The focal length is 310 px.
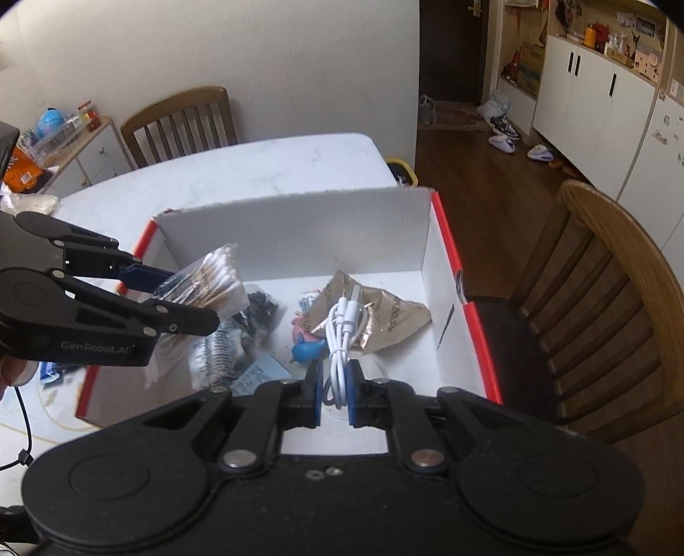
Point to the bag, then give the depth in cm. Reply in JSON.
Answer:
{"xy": [214, 274], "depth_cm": 19.6}

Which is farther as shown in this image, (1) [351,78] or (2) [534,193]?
(2) [534,193]

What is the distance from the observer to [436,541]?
1.45 inches

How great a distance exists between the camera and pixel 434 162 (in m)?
1.797

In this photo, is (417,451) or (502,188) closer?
(417,451)

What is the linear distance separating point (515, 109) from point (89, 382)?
9.898 feet

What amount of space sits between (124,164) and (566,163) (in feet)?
9.078

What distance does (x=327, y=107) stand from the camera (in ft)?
3.331

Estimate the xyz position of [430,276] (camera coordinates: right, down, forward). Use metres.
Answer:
(0.087, -0.021, 0.294)

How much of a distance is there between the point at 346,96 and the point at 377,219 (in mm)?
964

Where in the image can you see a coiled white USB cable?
(342,334)

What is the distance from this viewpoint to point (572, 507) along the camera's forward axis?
0.035m

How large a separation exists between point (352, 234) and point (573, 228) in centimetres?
168.3

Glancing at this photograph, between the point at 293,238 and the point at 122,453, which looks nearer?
the point at 122,453

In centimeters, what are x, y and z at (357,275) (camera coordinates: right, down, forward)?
(1.9, -2.5, 33.7)

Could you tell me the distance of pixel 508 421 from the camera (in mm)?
72

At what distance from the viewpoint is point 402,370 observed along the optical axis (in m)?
0.268

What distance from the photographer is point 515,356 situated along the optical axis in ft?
1.865

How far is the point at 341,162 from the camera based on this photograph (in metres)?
0.476
